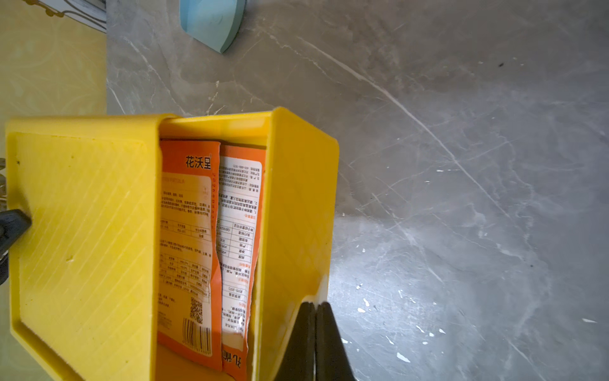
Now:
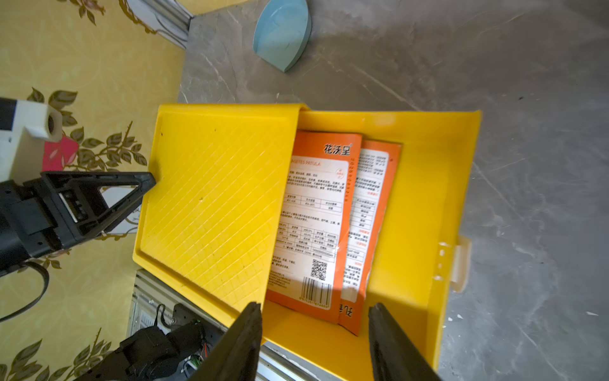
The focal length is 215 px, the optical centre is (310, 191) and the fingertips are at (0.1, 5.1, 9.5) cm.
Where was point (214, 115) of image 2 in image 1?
[68, 134]
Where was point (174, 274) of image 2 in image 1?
[55, 358]
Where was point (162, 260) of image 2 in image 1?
[44, 337]
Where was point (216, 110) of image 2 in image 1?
[70, 127]
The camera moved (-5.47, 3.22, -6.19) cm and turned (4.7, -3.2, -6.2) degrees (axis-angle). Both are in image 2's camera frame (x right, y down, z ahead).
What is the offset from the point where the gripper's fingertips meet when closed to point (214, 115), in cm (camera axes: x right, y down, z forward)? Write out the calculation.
In image 1: (68, 134)
Lens distortion: small
Without the rotation = (68, 134) rotated by (-4.7, 3.2, 6.2) degrees = (104, 132)
Disparity in x = 104 − 214 = -110 px
Pixels from centre = 104 − 310 = -206 px
Depth = (focal length × move right − pixels from centre × move ahead) / disparity = (215 × (-5.47) − (-206) × (-6.19)) / (-110) = (-1176.05 − 1275.14) / (-110) = -2451.19 / (-110) = 22.3 cm
Right of the camera ≈ -10.0 cm
Down from the camera ≈ -7.5 cm
From the fingertips = (right, down, depth) − fingertips = (-10.0, -7.5, 22.3) − (0.1, 5.1, 9.5) = (-10.1, -12.6, 12.8) cm
Between the fingers? no
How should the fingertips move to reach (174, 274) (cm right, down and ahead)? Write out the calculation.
In image 1: (55, 358)
Lens distortion: small
Without the rotation = (55, 358) rotated by (-4.7, 3.2, 6.2) degrees = (51, 347)
Disparity in x = 51 − 174 = -123 px
Pixels from centre = 51 − 310 = -259 px
Depth = (focal length × move right − pixels from centre × move ahead) / disparity = (215 × (-5.47) − (-259) × (-6.19)) / (-123) = (-1176.05 − 1603.21) / (-123) = -2779.26 / (-123) = 22.6 cm
Right of the camera ≈ -14.4 cm
Down from the camera ≈ 8.2 cm
From the fingertips = (right, down, depth) − fingertips = (-14.4, 8.2, 22.6) − (0.1, 5.1, 9.5) = (-14.5, 3.1, 13.1) cm
Between the fingers? no
